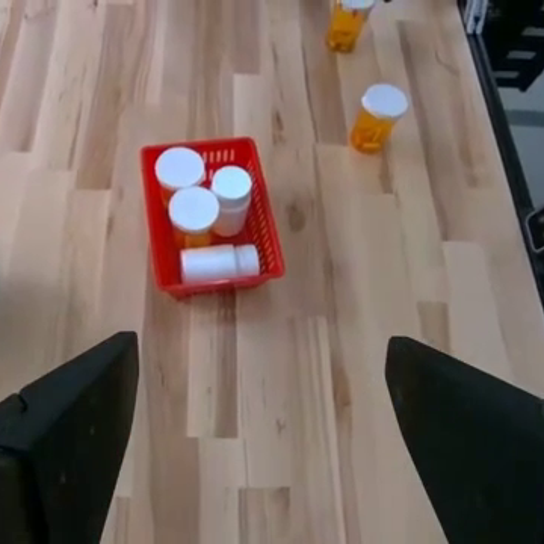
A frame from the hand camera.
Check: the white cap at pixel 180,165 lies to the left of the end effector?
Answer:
yes
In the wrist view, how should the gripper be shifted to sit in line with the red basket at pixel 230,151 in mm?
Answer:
7 left and 6 up
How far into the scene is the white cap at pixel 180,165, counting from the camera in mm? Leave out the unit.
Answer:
454
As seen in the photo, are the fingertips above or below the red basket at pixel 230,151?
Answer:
below
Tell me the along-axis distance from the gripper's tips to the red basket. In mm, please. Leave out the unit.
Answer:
406
